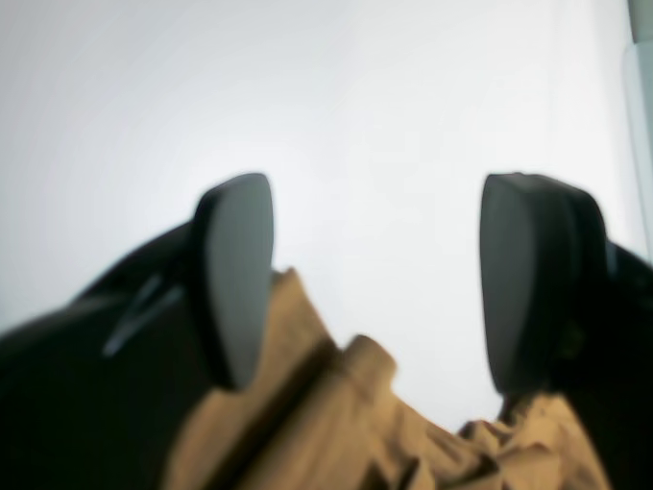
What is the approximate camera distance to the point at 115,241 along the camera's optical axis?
170mm

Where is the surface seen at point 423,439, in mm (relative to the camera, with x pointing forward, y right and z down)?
(238, 45, 90)

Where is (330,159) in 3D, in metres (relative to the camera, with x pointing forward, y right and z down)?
(0.231, 0.003, -0.038)

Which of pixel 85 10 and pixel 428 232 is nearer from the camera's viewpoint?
pixel 85 10

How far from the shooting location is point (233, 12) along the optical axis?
0.202 metres

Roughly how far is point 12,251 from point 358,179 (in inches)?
5.41

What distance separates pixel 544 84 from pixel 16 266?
36.4 centimetres

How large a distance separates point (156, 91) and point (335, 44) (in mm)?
91

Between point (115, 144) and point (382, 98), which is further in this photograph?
point (382, 98)

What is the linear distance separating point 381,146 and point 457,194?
0.220 feet

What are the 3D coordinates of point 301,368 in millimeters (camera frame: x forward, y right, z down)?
(202, -9, 47)

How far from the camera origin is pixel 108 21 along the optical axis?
0.564ft

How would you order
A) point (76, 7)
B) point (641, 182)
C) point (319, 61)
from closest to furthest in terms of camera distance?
point (76, 7) → point (319, 61) → point (641, 182)

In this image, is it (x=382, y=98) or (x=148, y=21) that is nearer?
(x=148, y=21)

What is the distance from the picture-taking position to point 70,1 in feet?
0.541

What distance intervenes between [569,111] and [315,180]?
0.290 meters

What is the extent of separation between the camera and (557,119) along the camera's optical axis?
1.296 ft

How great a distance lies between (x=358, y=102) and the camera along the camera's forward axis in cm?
24.4

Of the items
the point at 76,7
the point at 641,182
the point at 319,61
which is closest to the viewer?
the point at 76,7

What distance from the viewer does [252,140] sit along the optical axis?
20.4 cm

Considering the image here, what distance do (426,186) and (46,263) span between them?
18.1 cm

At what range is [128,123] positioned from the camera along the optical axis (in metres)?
0.175

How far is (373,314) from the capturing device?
0.241 metres
